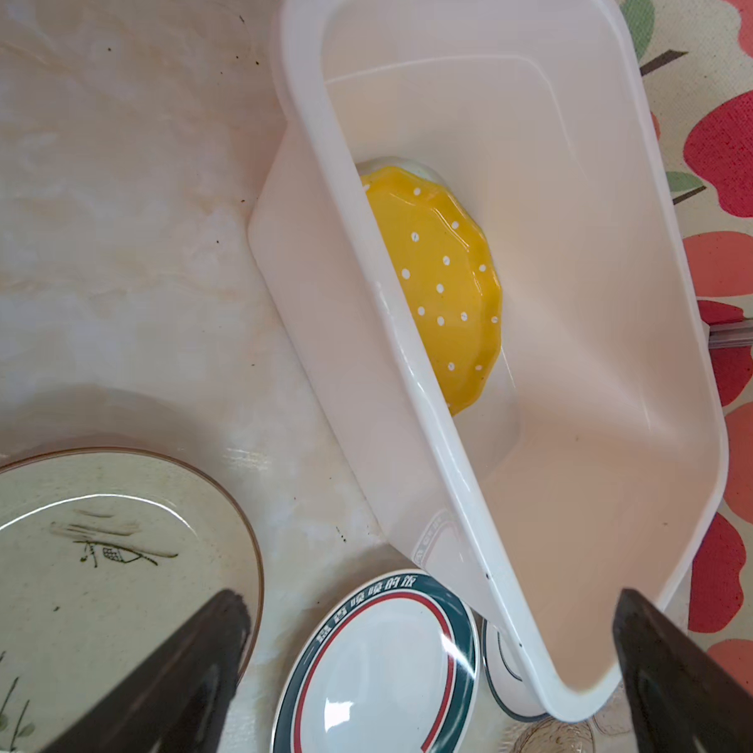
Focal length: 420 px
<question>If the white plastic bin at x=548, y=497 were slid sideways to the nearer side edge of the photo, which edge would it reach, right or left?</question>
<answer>right</answer>
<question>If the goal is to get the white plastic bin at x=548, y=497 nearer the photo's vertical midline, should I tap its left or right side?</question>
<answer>right</answer>
